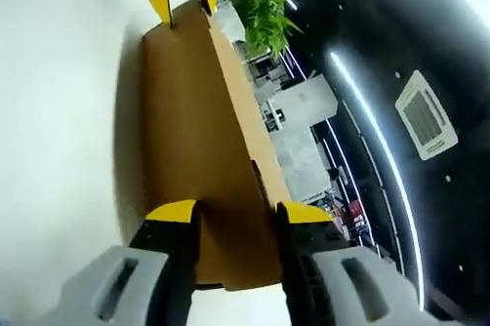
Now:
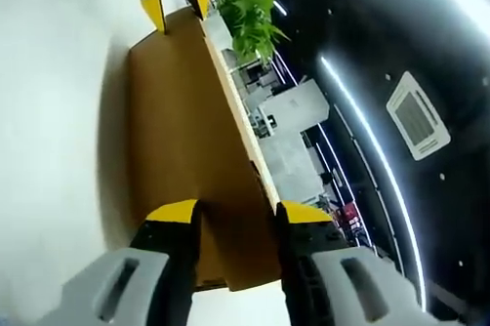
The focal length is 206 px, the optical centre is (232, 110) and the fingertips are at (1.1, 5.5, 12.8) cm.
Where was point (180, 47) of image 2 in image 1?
[186, 41]
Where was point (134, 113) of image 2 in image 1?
[149, 102]
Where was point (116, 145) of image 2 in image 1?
[132, 138]
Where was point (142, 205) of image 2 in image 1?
[157, 200]
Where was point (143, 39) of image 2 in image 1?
[153, 28]
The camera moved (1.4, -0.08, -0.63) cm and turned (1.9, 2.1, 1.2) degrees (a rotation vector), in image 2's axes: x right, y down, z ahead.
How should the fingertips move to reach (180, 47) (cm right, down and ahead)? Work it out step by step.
In image 1: (186, 41)
Lens distortion: too large to triangulate
Depth by eye ≈ 19.5 cm
Right of the camera ≈ -5.2 cm
Down from the camera ≈ -6.3 cm
From the fingertips = (right, down, depth) - fingertips = (-5.2, -6.3, 19.5) - (1.1, 5.5, 12.8) = (-6.3, -11.8, 6.7) cm
Between the fingers? no
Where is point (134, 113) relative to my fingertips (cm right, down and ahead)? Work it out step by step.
In image 1: (149, 102)
Lens distortion: small
Without the rotation = (149, 102) rotated by (-1.9, -2.1, -1.2) degrees = (140, 111)
Parallax in x = 140 - 134 = 6 px, too small to triangulate
Depth by eye ≈ 19.1 cm
Right of the camera ≈ -9.9 cm
Down from the camera ≈ 0.4 cm
From the fingertips = (right, down, depth) - fingertips = (-9.9, 0.4, 19.1) - (1.1, 5.5, 12.8) = (-11.0, -5.1, 6.3) cm
Between the fingers? no
